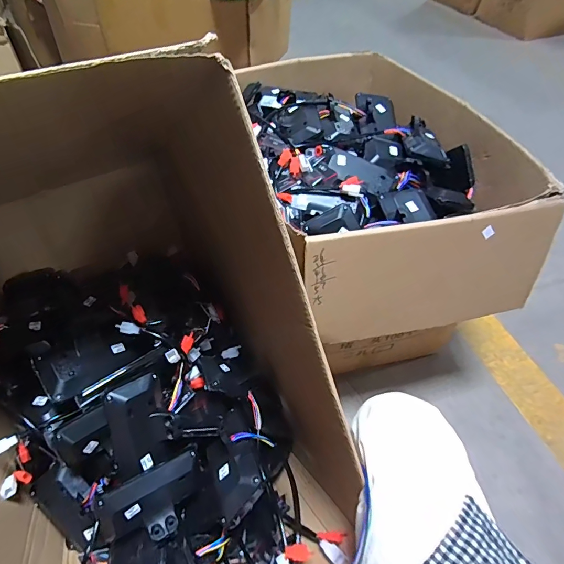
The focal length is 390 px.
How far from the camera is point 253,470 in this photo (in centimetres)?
54.6

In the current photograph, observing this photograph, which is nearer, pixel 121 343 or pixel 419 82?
pixel 121 343

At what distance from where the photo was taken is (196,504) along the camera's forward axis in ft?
2.080

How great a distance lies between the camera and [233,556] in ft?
1.940

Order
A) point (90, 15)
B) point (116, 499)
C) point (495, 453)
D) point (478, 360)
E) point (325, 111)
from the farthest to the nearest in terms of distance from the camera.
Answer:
point (90, 15)
point (478, 360)
point (495, 453)
point (325, 111)
point (116, 499)

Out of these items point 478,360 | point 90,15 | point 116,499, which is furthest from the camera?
point 90,15

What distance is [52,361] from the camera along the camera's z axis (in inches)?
21.82

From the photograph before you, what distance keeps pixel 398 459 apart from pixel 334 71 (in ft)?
3.171

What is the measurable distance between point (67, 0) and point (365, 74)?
117.7 centimetres

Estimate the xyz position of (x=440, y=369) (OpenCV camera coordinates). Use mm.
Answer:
(387, 215, 1054)

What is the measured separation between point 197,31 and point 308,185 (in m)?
0.661

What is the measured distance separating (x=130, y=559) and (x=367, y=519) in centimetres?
36.6

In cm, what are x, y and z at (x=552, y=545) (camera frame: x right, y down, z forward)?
(49.4, 48.8, 83.4)

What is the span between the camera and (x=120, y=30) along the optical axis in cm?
104.8

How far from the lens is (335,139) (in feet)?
2.740

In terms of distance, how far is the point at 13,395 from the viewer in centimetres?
55.4

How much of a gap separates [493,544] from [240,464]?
29.3cm

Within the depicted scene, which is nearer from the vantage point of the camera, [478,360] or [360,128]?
[360,128]

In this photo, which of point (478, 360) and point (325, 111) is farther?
point (478, 360)

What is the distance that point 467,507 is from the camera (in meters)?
0.440

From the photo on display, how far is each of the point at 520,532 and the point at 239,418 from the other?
2.030ft

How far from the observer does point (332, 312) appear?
0.646 metres

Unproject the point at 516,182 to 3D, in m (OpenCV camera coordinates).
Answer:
(0.417, -0.186, 0.760)
